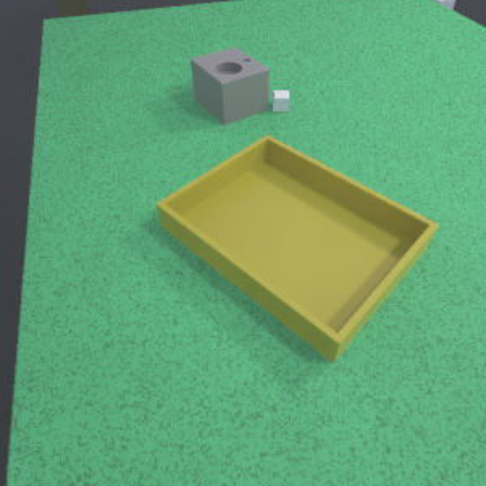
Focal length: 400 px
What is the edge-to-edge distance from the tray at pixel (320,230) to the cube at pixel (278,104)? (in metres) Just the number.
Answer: 0.107
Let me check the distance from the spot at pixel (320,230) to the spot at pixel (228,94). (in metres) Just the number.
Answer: 0.232
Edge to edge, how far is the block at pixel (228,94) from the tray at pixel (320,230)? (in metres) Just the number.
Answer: 0.090
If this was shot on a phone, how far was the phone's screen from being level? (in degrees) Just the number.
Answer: 41
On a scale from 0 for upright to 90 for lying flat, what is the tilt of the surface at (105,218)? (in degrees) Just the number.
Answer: 90
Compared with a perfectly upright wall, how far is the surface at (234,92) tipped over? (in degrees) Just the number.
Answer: 0
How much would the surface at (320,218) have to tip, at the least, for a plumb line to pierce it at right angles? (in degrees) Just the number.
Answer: 0
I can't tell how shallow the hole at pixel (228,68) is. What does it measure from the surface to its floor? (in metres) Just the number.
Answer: 0.012
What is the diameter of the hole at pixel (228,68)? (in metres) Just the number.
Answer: 0.037
